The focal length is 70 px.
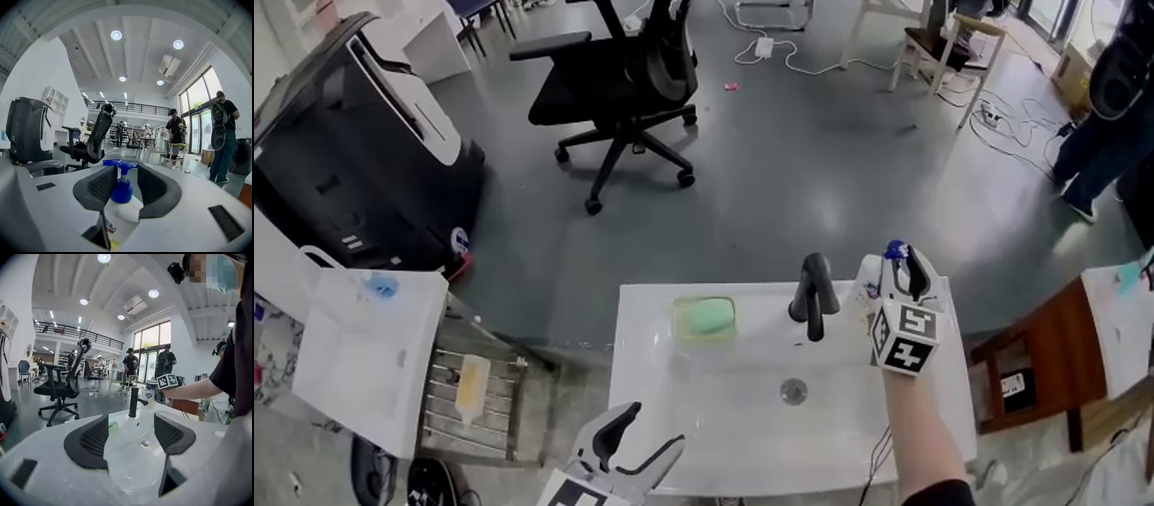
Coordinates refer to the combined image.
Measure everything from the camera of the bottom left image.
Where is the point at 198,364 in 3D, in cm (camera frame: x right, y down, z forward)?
(316.7, -69.9, 240.7)

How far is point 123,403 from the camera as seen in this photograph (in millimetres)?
1772

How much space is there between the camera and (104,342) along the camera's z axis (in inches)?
226.87

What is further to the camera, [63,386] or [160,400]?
[63,386]

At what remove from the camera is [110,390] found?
2772mm

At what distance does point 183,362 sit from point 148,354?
2586 millimetres

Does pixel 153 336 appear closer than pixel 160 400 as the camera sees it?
No

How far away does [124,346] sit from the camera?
6724 millimetres

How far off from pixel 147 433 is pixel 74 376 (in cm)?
103.4

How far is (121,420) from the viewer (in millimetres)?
367

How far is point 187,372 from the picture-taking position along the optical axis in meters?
2.80

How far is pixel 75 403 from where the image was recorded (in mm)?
1218

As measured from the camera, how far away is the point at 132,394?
16.55 inches

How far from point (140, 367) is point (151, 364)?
1.06 m

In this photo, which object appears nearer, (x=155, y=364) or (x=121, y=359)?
(x=155, y=364)

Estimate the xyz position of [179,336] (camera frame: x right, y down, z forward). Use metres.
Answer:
(2.769, -2.325, 2.991)

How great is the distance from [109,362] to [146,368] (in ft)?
14.00
